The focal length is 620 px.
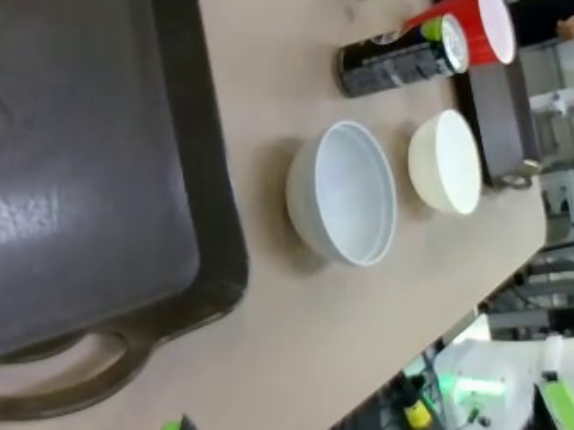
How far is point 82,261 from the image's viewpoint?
0.33 meters

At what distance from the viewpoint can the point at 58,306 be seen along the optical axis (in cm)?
31.0

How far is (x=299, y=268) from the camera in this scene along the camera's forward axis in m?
0.48

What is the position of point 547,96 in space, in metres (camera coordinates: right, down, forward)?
(1.169, -0.528, 2.583)

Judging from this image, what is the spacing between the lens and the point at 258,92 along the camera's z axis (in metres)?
0.47

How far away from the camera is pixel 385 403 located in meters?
0.81

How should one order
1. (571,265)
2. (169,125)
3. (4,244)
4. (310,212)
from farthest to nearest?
(571,265) > (310,212) > (169,125) > (4,244)

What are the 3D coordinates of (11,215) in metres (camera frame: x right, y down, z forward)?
(-0.139, 0.002, 0.293)

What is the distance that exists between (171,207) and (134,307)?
0.07 meters

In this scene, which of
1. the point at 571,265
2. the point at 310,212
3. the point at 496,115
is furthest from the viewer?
the point at 571,265

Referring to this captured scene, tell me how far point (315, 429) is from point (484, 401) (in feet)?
1.92

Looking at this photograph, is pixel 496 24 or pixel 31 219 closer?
pixel 31 219

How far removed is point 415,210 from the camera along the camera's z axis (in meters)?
0.65

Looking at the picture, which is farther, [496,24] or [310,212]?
[496,24]

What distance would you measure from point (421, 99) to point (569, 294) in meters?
2.11

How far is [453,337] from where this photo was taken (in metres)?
1.01

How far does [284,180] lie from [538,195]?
2.470ft

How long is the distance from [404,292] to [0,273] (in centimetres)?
41.8

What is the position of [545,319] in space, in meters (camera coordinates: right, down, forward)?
(1.119, 0.473, 2.521)

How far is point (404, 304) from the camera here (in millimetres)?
605

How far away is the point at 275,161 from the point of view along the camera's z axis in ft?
1.56

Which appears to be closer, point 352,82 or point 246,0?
point 246,0

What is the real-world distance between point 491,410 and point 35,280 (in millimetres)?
854
